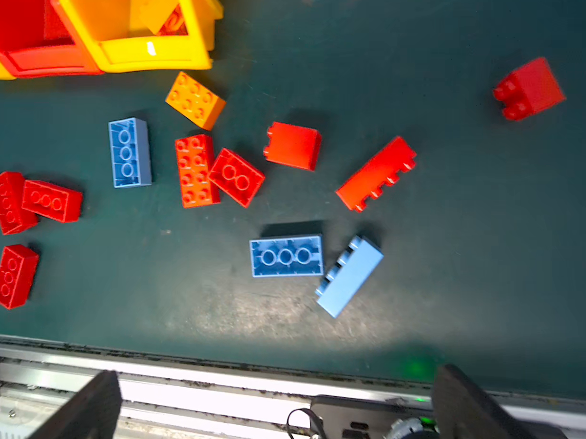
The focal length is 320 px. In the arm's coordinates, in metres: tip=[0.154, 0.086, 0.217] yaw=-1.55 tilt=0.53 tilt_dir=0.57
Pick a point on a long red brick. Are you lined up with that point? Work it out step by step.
Long red brick: at (377, 173)
Where the gripper would land: (324, 261)
Gap right in the image ~ 0.042 m
Gap up in the image ~ 0.071 m
Image right, in the arm's axes = (cos(yaw), sin(yaw)) = (cos(-1.55), sin(-1.55)) = (0.021, -1.000)
Image up, in the arm's axes = (-sin(yaw), cos(yaw)) = (1.000, 0.021)
Move = gap right * image right + gap up * image up = 0.042 * (0.021, -1.000) + 0.071 * (1.000, 0.021) = (0.072, -0.041) m
Target = tip + move = (0.154, 0.086) + (0.072, -0.041) = (0.226, 0.045) m
Length of the move = sqrt(0.072**2 + (-0.041)**2) = 0.083 m
Lined up (within 0.02 m)? 0.083 >= 0.02, so no
